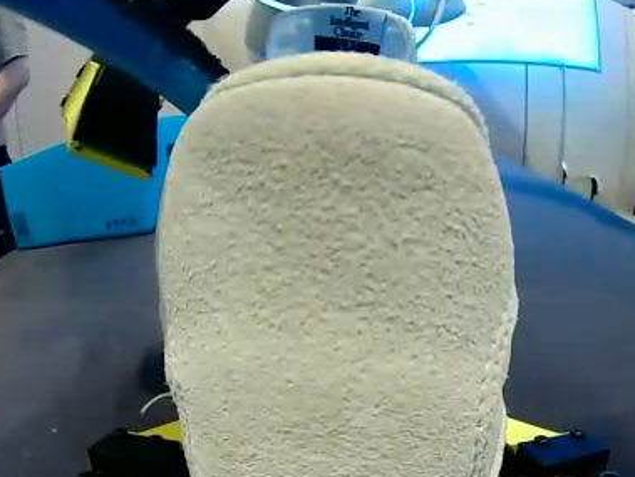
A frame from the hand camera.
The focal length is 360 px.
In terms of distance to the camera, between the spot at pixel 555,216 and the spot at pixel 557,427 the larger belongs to the spot at pixel 555,216.
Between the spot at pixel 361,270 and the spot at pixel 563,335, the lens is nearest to the spot at pixel 361,270.
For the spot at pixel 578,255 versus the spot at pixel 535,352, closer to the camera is the spot at pixel 535,352.
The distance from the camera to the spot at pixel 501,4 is 1.35 metres.
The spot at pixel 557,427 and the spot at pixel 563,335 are 0.08 metres apart.
